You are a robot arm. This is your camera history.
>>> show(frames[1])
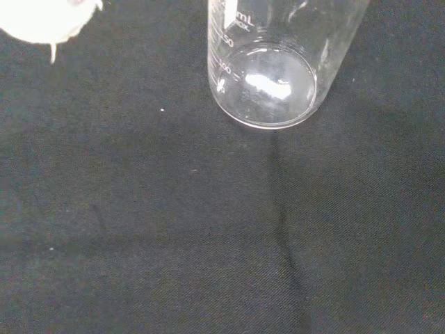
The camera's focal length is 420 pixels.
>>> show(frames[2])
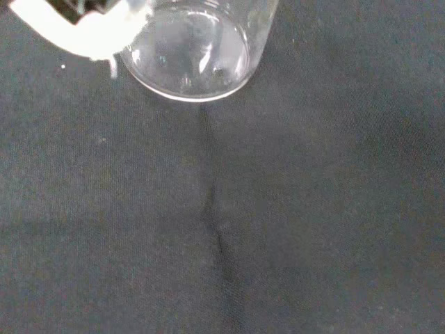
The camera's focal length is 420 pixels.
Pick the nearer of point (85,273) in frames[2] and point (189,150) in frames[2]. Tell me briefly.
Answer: Point (85,273) in frames[2].
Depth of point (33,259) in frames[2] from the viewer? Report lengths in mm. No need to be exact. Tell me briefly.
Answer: It's 161 millimeters away.
